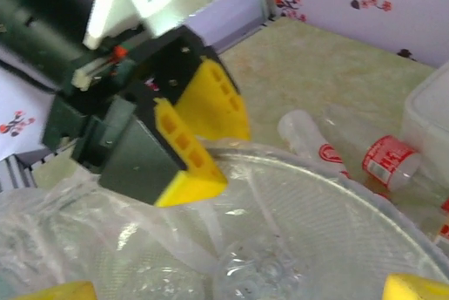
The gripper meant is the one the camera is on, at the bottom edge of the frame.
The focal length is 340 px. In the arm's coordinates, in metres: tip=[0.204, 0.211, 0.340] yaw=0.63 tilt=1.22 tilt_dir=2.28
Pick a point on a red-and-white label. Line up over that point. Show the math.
Red-and-white label: pixel (388, 152)
Where the gripper would land: below the image
Error right in the image ≈ 0.151 m
Error up in the image ≈ 0.278 m
Image right, in the arm's axes = (cos(yaw), sin(yaw)) = (cos(0.63), sin(0.63)) = (0.808, 0.589)
Image up, in the arm's axes = (-sin(yaw), cos(yaw)) = (-0.589, 0.808)
Move = error right × image right + error up × image up = 0.151 × (0.808, 0.589) + 0.278 × (-0.589, 0.808) = (-0.042, 0.314) m
Target = tip + move = (0.204, 0.211) + (-0.042, 0.314) = (0.162, 0.525) m
Distance to move = √((-0.042)² + 0.314²) = 0.317 m
Lined up already (within 0.02 m)? 0.317 ≥ 0.02, so no
